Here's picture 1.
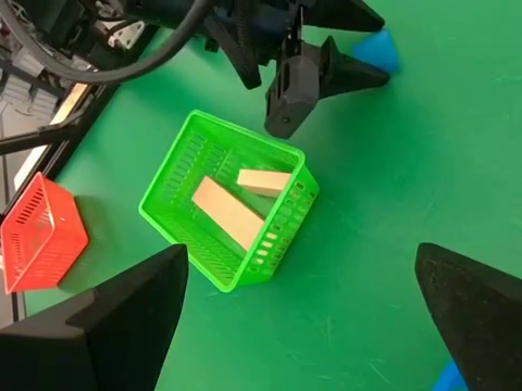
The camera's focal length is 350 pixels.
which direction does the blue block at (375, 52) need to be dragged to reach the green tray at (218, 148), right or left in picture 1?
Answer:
left
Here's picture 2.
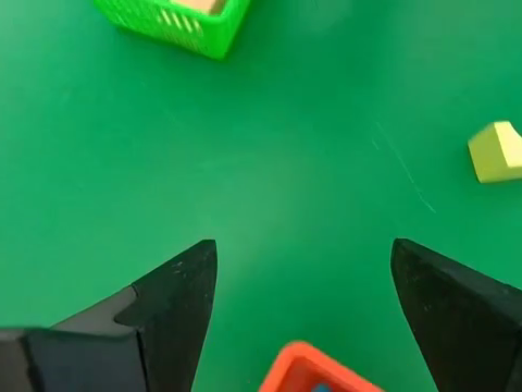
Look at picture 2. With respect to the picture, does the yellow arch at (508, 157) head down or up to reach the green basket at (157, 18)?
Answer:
up
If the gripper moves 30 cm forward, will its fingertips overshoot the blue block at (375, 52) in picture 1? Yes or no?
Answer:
yes
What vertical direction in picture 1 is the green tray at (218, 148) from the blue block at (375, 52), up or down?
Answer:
down
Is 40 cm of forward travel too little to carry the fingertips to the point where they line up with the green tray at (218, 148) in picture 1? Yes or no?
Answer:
no
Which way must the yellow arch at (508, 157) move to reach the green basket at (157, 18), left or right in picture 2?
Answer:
left
